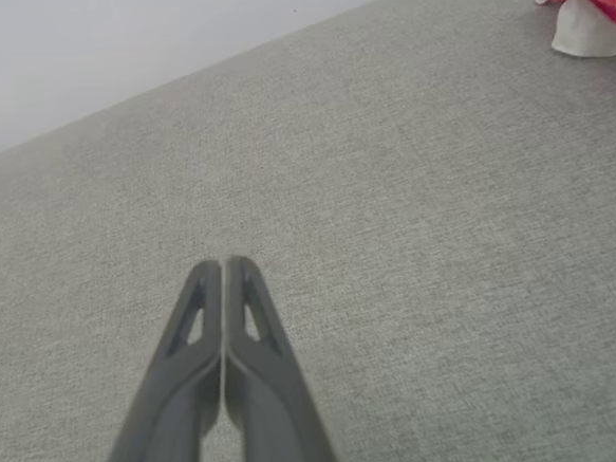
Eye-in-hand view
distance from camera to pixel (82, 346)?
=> Depth: 22.6 cm.
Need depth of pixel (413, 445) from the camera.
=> That's 17.4 cm.
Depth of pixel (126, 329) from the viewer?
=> Depth: 22.6 cm.
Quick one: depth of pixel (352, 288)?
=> It's roughly 21.2 cm from the lens.
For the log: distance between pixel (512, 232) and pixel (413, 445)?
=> Estimated: 8.9 cm.
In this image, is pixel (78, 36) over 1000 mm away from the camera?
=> no
